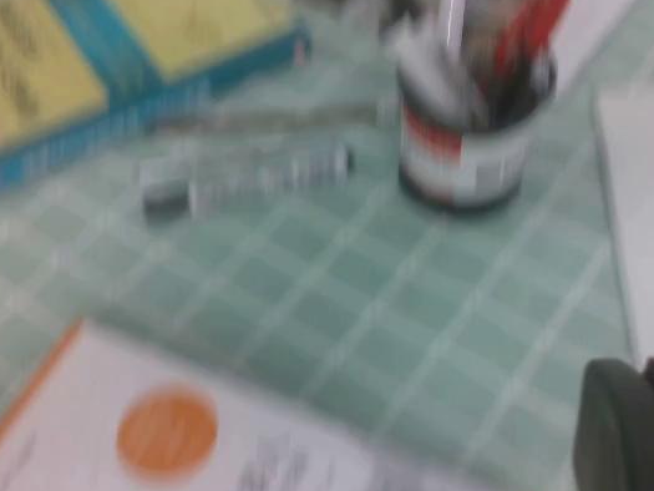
Can you tell how much farther the camera is from the spot at (102, 216) than from the spot at (46, 421) in cm?
12.7 cm.
Can you tell me which is farther away, the spot at (562, 87) or the spot at (532, 436)?
The spot at (562, 87).
Quick one: depth of the spot at (199, 16) in cm?
56.8 cm.
how about the spot at (70, 470), is it farther than 78 cm from the camera
Reply YES or NO.
NO.
What depth would a depth sensor at the camera report for the spot at (616, 282) in cm?
45.6 cm.
I need the actual distance from the spot at (102, 216) to the spot at (70, 470), not the on-screen one. Use cm.
19.2 cm.
How distant is the spot at (46, 421) from the spot at (562, 87) in cm?
40.9 cm.
